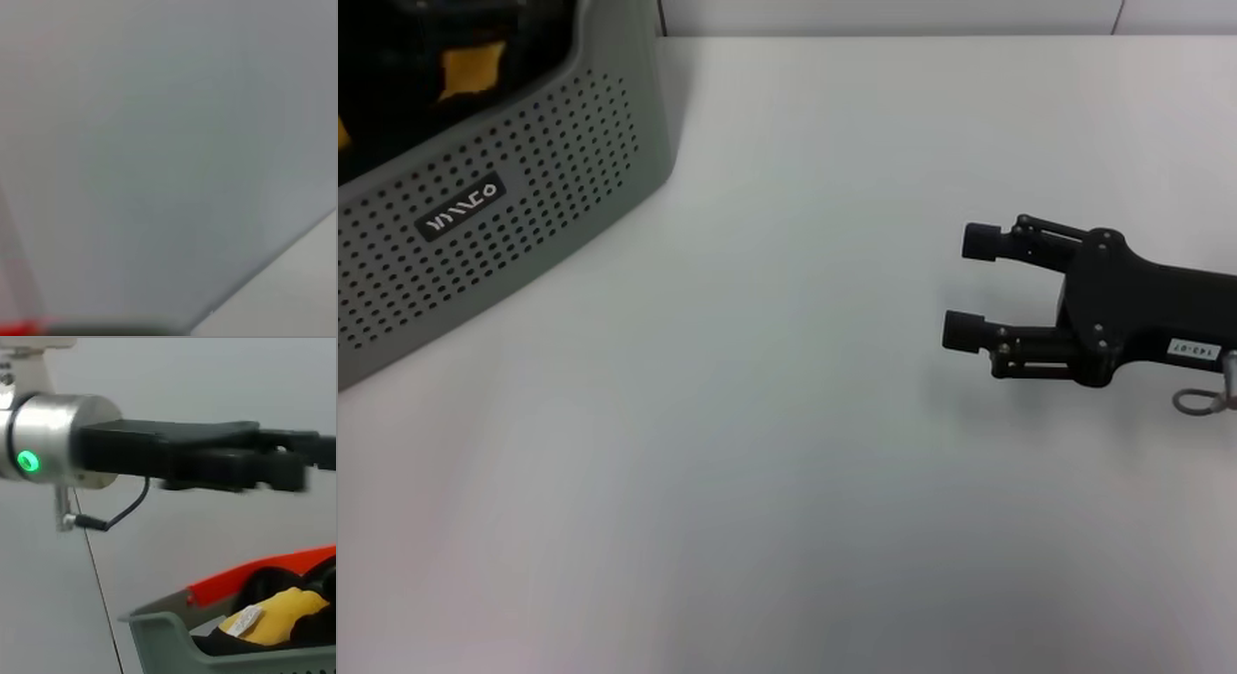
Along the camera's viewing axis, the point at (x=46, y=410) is 46 cm out.
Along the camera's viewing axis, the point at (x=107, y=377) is 78 cm out.
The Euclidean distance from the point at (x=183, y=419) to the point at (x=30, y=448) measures 35 cm.
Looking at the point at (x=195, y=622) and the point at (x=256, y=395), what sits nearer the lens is the point at (x=195, y=622).
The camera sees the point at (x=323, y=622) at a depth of 52 cm.
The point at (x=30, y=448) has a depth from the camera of 46 cm.
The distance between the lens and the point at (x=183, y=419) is 79 cm.
